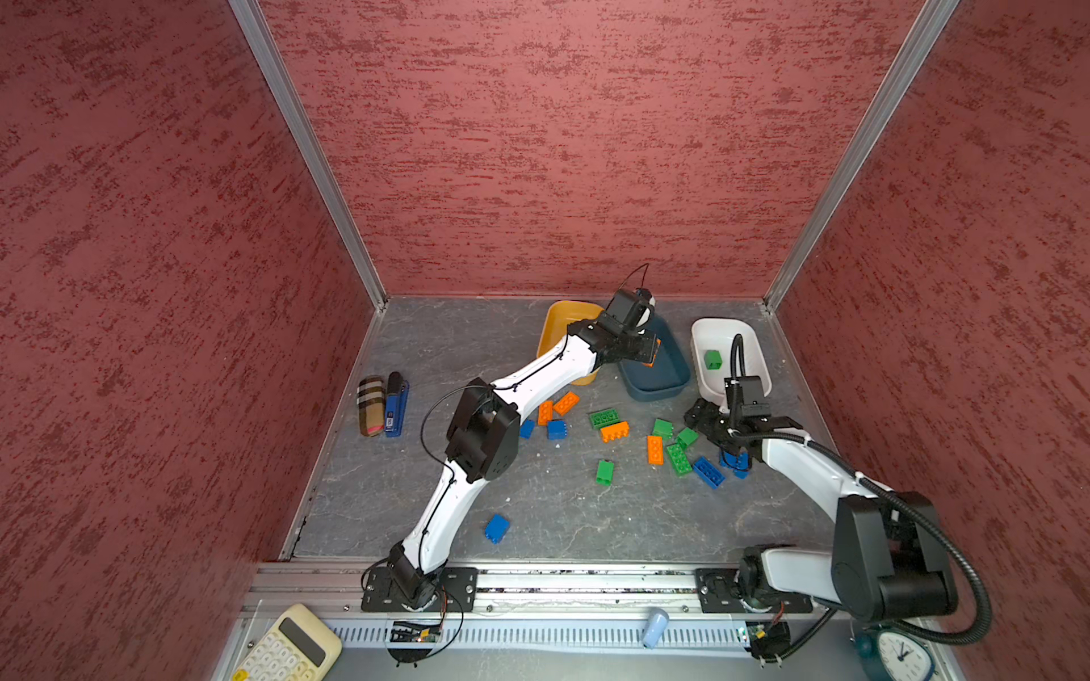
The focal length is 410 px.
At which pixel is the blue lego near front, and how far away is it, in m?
(496, 526), 0.831 m
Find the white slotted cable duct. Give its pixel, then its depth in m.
(732, 633), 0.717 m
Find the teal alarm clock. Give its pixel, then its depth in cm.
(887, 647), 67.2 cm
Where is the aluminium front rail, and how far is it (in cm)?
(507, 592), 76.5 cm
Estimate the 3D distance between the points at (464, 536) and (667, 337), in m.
0.682
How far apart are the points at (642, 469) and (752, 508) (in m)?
0.234
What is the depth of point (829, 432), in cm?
102.4
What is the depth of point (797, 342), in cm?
117.0
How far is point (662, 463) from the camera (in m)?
0.913
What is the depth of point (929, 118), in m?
0.754
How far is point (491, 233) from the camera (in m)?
1.090
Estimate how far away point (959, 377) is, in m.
0.691
